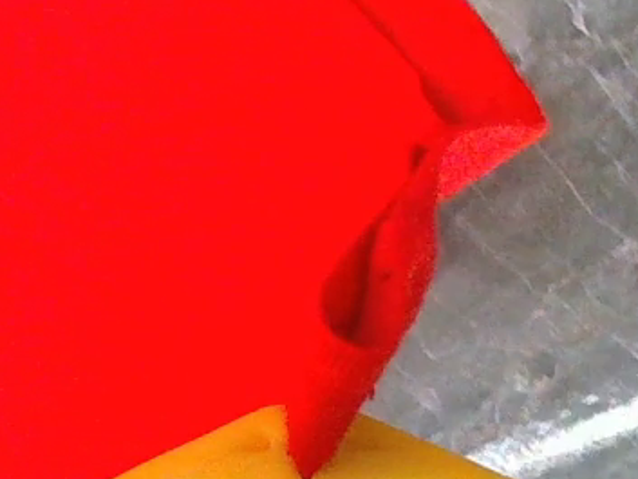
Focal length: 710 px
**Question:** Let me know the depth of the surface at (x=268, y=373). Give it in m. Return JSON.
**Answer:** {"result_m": 0.161}

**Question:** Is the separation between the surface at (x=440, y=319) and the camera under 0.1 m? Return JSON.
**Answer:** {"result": false}

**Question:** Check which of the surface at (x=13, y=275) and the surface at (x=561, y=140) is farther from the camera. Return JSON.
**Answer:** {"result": "surface at (x=13, y=275)"}

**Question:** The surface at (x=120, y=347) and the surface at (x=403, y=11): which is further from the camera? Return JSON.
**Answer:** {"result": "surface at (x=120, y=347)"}

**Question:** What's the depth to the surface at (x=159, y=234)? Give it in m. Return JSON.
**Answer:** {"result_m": 0.163}

